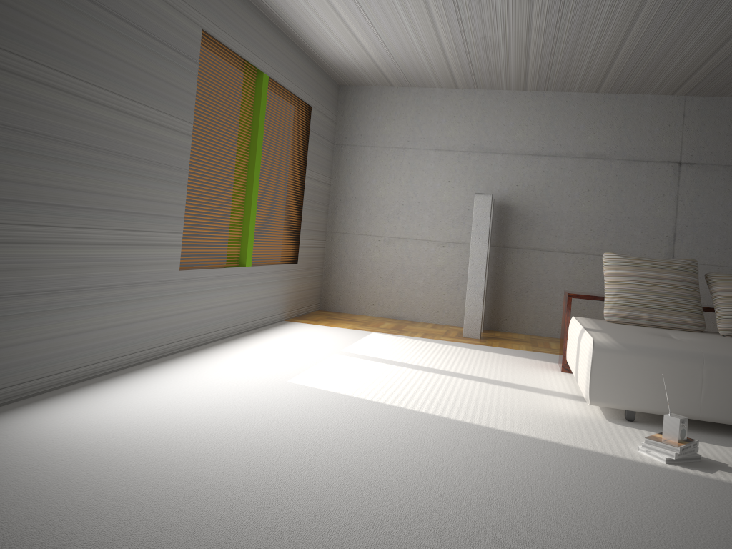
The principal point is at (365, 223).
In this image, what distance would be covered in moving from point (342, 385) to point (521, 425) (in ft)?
4.19

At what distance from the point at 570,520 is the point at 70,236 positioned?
10.0 ft

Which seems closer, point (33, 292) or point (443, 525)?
point (443, 525)

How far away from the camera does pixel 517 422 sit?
3913 mm

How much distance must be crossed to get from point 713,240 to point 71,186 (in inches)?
281

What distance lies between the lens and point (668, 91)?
768cm

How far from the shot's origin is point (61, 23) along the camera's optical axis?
11.6ft

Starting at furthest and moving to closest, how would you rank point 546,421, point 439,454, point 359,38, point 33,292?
point 359,38 → point 546,421 → point 33,292 → point 439,454

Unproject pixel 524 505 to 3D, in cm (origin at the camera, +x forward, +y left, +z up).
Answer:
(263, -66, -117)

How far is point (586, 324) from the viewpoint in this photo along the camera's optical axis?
5074 millimetres

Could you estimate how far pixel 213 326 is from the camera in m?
5.65

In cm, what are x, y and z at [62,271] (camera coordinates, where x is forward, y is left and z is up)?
(370, 178, -28)

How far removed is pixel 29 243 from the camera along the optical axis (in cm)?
343

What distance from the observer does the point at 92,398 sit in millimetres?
3617

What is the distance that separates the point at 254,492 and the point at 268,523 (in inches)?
10.7

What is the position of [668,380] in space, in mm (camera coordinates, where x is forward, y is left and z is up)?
(4043, -1937, -1003)

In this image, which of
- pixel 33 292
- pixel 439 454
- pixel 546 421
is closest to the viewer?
pixel 439 454

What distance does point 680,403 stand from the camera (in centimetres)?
402

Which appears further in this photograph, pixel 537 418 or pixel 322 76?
pixel 322 76

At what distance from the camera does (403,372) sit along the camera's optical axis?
5079 millimetres

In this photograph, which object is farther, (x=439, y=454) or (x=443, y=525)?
(x=439, y=454)

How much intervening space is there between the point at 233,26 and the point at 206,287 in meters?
2.29

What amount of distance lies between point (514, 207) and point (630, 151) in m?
1.58
